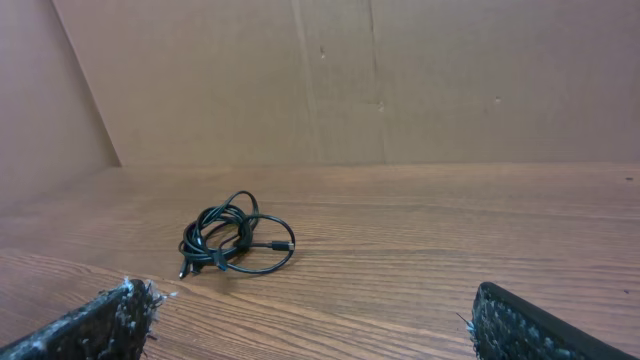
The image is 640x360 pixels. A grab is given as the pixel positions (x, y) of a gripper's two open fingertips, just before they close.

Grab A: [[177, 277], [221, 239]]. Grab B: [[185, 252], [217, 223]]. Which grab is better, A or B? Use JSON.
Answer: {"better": "A", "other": "too_narrow"}

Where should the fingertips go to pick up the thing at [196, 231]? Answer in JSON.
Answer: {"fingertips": [[230, 238], [264, 241]]}

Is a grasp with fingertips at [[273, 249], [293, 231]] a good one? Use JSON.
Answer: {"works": true}

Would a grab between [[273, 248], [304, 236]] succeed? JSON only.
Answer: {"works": true}

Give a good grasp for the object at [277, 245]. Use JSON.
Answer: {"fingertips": [[275, 258], [313, 241]]}

